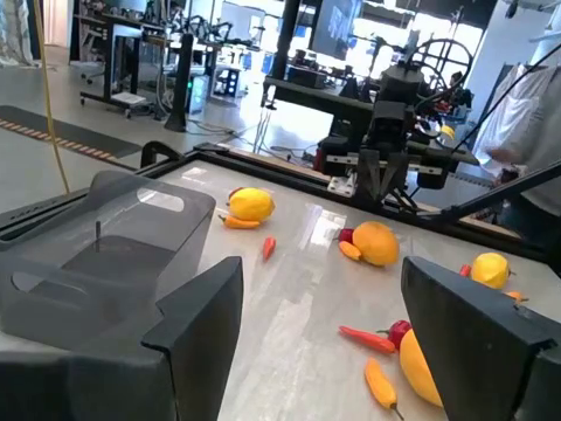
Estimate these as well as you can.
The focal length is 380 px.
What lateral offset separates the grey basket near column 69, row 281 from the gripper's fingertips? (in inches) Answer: left 6.4
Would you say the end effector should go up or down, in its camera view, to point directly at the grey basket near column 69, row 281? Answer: down
